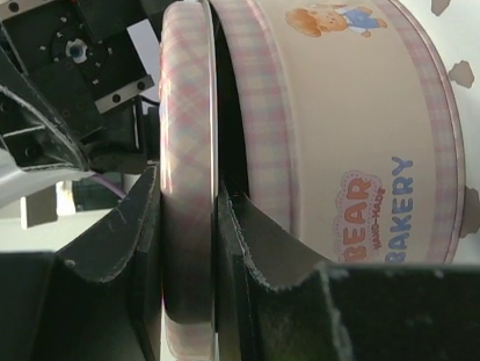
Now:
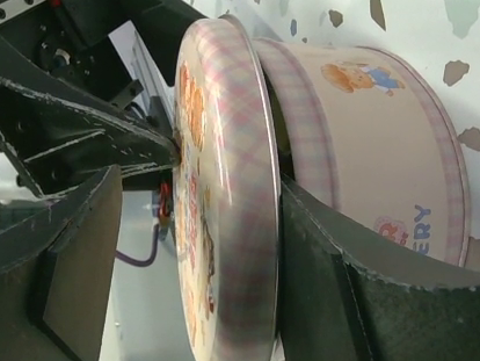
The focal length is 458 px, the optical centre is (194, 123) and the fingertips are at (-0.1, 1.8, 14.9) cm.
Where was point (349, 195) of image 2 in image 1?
[307, 149]
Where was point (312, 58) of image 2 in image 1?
[283, 4]
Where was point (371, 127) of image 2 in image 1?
[338, 73]
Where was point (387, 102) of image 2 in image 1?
[362, 45]
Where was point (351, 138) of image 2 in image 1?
[313, 90]
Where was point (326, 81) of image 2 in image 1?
[289, 28]
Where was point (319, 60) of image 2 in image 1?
[288, 6]
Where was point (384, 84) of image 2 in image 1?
[361, 24]
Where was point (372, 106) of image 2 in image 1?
[342, 50]
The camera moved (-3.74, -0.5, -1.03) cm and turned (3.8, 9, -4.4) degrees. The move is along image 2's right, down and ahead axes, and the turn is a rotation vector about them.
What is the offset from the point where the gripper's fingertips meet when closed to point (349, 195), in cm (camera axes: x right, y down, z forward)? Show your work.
Match in image 1: (307, 149)
Lens distortion: small
Corrected for the turn = (307, 149) rotated by (-3.8, -9, 4.4) degrees = (230, 184)
Disparity in x = 230 - 349 = -119 px
Pixels from centre = 230 - 194 = 36 px
Depth = (focal length · move right - pixels from centre · move ahead) / disparity = (458 · (-3.74) - 36 · (-1.03)) / (-119) = (-1712.92 - (-37.08)) / (-119) = -1675.84 / (-119) = 14.1 cm
Right of the camera = (x - centre x) · depth / focal length = (349 - 194) · 14.1 / 458 = 4.8 cm
Down from the camera = (y - centre y) · depth / focal length = (195 - 123) · 14.1 / 458 = 2.2 cm
From the fingertips = (right, down, depth) - fingertips = (4.8, 2.2, 14.1) - (-0.1, 1.8, 14.9) = (4.9, 0.4, -0.8) cm
If I closed now, would that point be between the fingertips? maybe
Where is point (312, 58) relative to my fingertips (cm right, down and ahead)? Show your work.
Match in image 1: (283, 4)
Lens distortion: small
Corrected for the turn = (283, 4) rotated by (-3.8, -9, 4.4) degrees = (217, 42)
Disparity in x = 217 - 312 = -95 px
Pixels from centre = 217 - 194 = 23 px
Depth = (focal length · move right - pixels from centre · move ahead) / disparity = (458 · (-3.74) - 23 · (-1.03)) / (-95) = (-1712.92 - (-23.69)) / (-95) = -1689.23 / (-95) = 17.8 cm
Right of the camera = (x - centre x) · depth / focal length = (312 - 194) · 17.8 / 458 = 4.6 cm
Down from the camera = (y - centre y) · depth / focal length = (58 - 123) · 17.8 / 458 = -2.5 cm
From the fingertips = (right, down, depth) - fingertips = (4.6, -2.5, 17.8) - (-0.1, 1.8, 14.9) = (4.7, -4.3, 2.9) cm
If I closed now, would that point be between the fingertips? no
